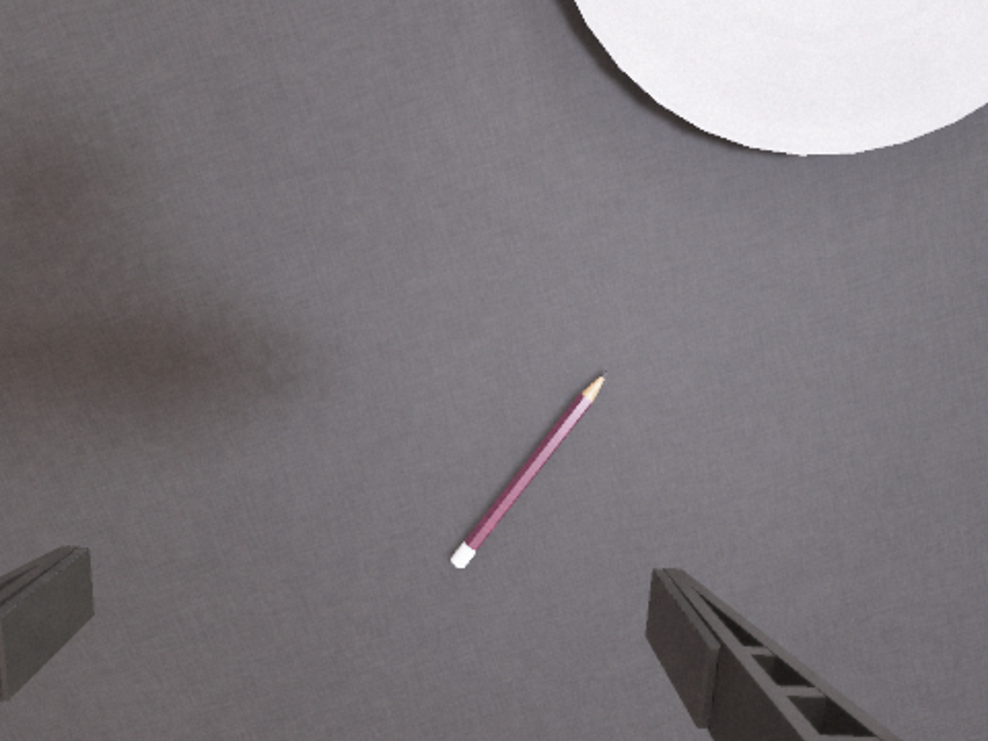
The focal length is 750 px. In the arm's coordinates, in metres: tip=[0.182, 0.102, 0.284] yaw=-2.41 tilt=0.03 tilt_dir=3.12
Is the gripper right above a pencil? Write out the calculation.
Pencil: at (527, 474)
Going straight down, the gripper lands at: (404, 367)
Gap right in the image: about 0.064 m
Gap up in the image: about -0.051 m
Image right, in the arm's axes = (cos(yaw), sin(yaw)) = (cos(-2.41), sin(-2.41)) = (-0.744, -0.668)
Image up, in the arm's axes = (-sin(yaw), cos(yaw)) = (0.668, -0.744)
Move = gap right * image right + gap up * image up = 0.064 * (-0.744, -0.668) + (-0.051) * (0.668, -0.744) = (-0.082, -0.005) m
Goal = tip + move = (0.182, 0.102) + (-0.082, -0.005) = (0.100, 0.097) m
Length of the move = sqrt((-0.082)^2 + (-0.005)^2) = 0.082 m
Lined up (within 0.02 m)? 0.082 >= 0.02, so no
